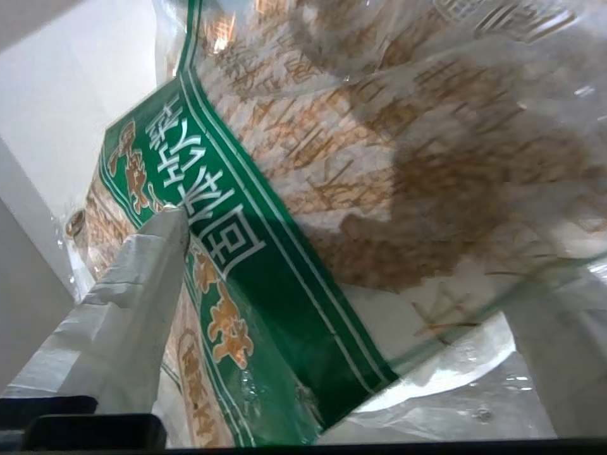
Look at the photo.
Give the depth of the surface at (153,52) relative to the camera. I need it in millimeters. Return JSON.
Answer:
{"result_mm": 225}
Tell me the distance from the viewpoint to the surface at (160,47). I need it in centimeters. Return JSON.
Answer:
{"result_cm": 22.0}
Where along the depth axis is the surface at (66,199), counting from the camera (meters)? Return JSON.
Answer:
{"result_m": 0.320}
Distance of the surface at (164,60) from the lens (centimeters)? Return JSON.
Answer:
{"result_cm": 22.3}
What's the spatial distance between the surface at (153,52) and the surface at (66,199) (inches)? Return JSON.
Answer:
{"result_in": 6.3}
